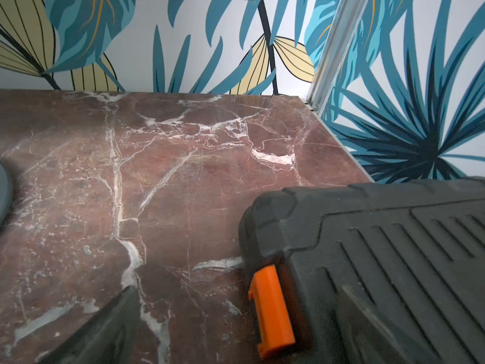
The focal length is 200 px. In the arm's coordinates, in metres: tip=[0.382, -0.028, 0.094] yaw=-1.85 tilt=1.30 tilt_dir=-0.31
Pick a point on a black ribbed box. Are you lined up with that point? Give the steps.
Black ribbed box: pixel (408, 252)
Where the gripper would land, going straight down: (227, 341)
Offset right in the image ≈ 0.106 m
Offset up in the image ≈ 0.029 m
Image right, in the arm's axes = (cos(yaw), sin(yaw)) = (cos(-1.85), sin(-1.85)) = (-0.276, -0.961)
Image up, in the arm's axes = (-sin(yaw), cos(yaw)) = (0.961, -0.276)
Move = offset right · image right + offset up · image up = 0.106 · (-0.276, -0.961) + 0.029 · (0.961, -0.276) = (-0.001, -0.110) m
New position = tip + move = (0.382, -0.028) + (-0.001, -0.110) = (0.381, -0.138) m
Length of the move = √((-0.001)² + (-0.110)²) = 0.110 m
Lined up (within 0.02 m)? 0.110 ≥ 0.02, so no
